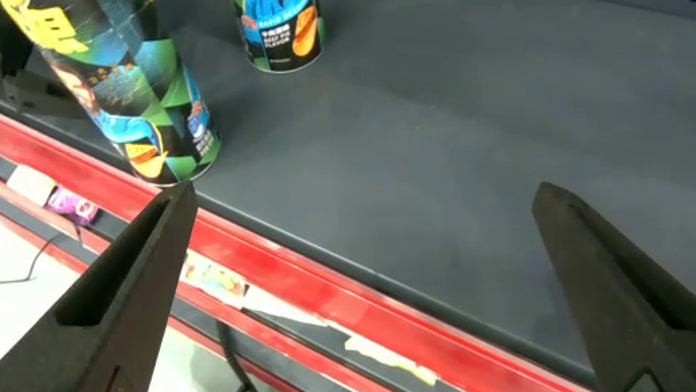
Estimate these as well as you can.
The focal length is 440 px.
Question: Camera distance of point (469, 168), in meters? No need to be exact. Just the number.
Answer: 0.29

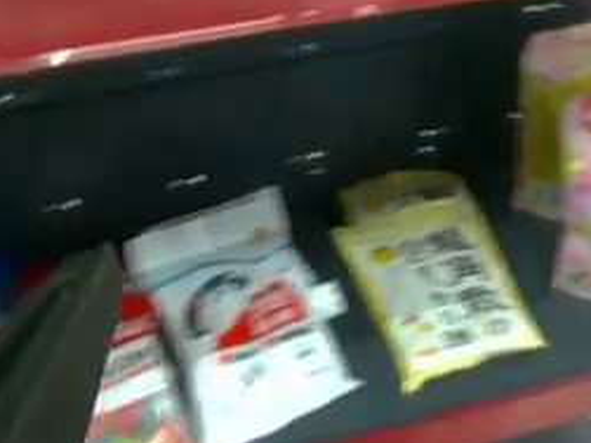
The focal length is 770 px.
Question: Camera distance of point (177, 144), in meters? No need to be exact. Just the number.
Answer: 0.75

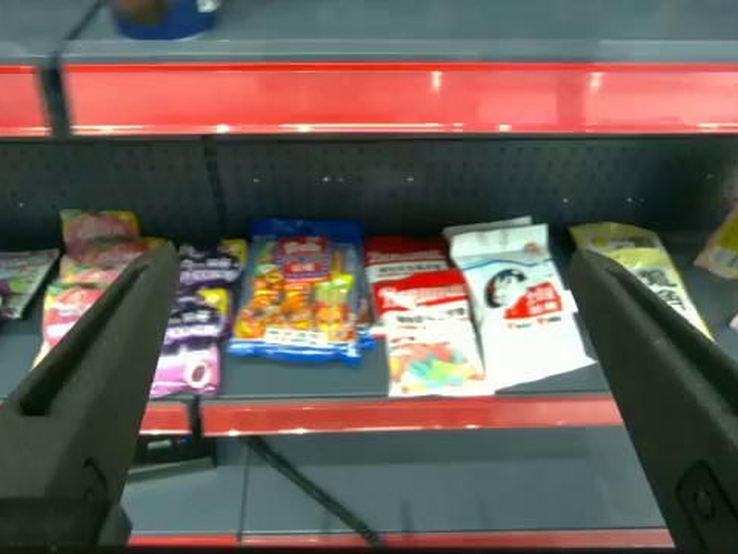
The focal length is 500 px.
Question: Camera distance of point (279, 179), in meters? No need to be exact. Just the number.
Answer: 0.70

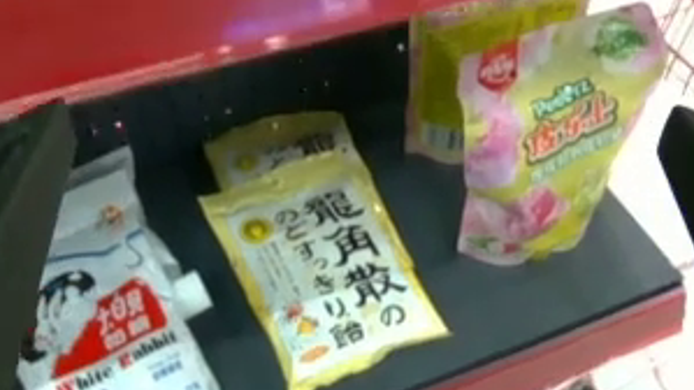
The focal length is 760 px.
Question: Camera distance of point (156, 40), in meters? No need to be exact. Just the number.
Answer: 0.22

